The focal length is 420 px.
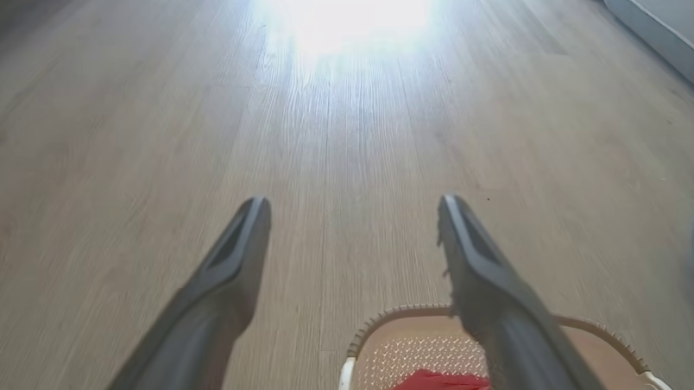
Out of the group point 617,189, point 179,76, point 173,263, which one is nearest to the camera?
point 173,263

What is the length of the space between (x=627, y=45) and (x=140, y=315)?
1.50 meters

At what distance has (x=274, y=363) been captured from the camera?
545 mm

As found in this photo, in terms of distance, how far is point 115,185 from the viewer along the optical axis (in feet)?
2.43

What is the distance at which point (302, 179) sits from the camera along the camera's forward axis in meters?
0.77

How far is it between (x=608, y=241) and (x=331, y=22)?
952 mm

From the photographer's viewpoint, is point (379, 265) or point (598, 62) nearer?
point (379, 265)

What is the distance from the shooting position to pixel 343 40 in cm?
116.8

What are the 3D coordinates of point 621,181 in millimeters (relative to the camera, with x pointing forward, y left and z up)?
(811, -546, 26)

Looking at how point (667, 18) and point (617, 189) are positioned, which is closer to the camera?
point (617, 189)

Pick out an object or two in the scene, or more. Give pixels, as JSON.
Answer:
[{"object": "basket", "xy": [370, 369]}]

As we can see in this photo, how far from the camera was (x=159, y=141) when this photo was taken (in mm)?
826

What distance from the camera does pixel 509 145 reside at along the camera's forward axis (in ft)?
2.87

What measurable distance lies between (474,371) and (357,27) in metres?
1.04

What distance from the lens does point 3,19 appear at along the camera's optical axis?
113.4cm

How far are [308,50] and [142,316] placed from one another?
781mm

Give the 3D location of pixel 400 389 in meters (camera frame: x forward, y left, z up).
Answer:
(0.480, -0.059, -0.213)

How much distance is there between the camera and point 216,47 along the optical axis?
109.5 centimetres
